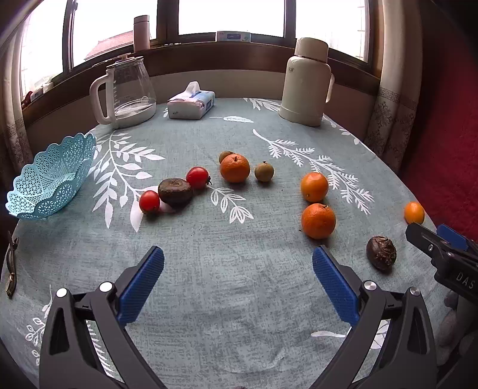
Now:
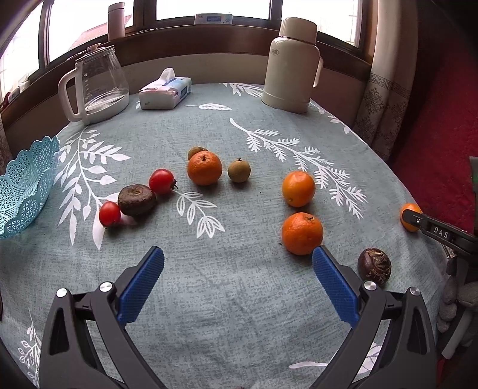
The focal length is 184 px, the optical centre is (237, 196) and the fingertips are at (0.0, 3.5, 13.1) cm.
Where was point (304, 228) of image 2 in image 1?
[320, 214]
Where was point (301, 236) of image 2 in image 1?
[317, 220]
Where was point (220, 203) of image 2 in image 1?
[248, 197]
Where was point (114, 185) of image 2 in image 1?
[151, 180]
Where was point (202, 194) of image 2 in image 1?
[233, 189]
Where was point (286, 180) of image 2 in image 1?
[304, 179]
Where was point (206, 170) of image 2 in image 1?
[237, 169]
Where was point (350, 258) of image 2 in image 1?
[360, 245]
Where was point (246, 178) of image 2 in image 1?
[270, 178]
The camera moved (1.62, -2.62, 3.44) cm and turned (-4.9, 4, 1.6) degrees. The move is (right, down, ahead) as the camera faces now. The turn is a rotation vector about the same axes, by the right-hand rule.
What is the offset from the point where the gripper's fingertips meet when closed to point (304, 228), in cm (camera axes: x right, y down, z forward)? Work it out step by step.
In image 1: (320, 214)
Lens distortion: small
Without the rotation = (320, 214) rotated by (4.9, -4, -1.6) degrees = (305, 196)
Disparity in y = 196 − 228 = -32 px
Pixels from centre = 196 − 196 = 0 px
Depth = (focal length × move down − pixels from centre × move ahead) / disparity = (184 × (-2.62) − 0 × 3.44) / (-32) = (-482.08 − 0) / (-32) = -482.08 / (-32) = 15.1 cm
Right of the camera ≈ 5.8 cm
Down from the camera ≈ 2.8 cm
From the fingertips = (right, down, depth) − fingertips = (5.8, 2.8, 15.1) − (0.0, 3.5, 13.1) = (5.8, -0.7, 2.0) cm
Between the fingers? no
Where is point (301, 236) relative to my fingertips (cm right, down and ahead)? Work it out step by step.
In image 1: (317, 220)
Lens distortion: small
Without the rotation = (317, 220) rotated by (4.9, -4, -1.6) degrees = (302, 202)
Disparity in y = 202 − 236 = -34 px
Pixels from centre = 202 − 196 = 6 px
Depth = (focal length × move down − pixels from centre × move ahead) / disparity = (184 × (-2.62) − 6 × 3.44) / (-34) = (-482.08 − 20.64) / (-34) = -502.72 / (-34) = 14.8 cm
Right of the camera ≈ 5.5 cm
Down from the camera ≈ 3.4 cm
From the fingertips = (right, down, depth) − fingertips = (5.5, 3.4, 14.8) − (0.0, 3.5, 13.1) = (5.5, -0.1, 1.7) cm
Between the fingers? no
